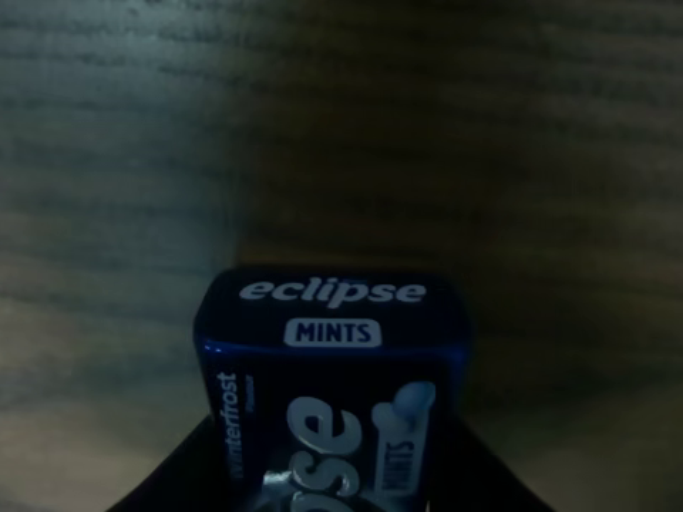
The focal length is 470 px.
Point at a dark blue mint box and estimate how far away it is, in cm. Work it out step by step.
Pixel: (333, 346)
Edge pixels: (208, 389), (458, 389)
Span in pixels = 458 − 208 = 250 px
Physical span ≈ 3.4 cm
Distance from the camera = focal length × physical span ÷ span in pixels = 470 × 3.4 ÷ 250 = 6.4 cm
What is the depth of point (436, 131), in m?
0.07
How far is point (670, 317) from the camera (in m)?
0.09
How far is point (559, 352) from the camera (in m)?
0.09
